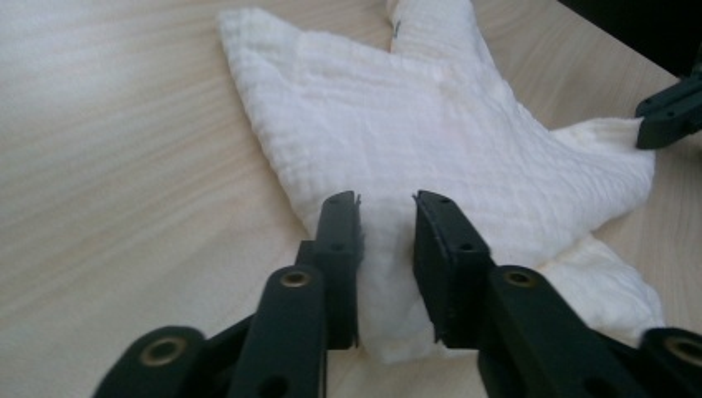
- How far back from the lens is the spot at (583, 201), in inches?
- 6.8 in
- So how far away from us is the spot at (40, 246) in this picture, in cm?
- 10.4 cm
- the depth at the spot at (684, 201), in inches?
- 9.1 in
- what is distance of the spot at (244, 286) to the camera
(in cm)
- 11.6 cm
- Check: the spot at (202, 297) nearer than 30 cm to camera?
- Yes
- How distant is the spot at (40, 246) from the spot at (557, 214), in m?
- 0.194 m
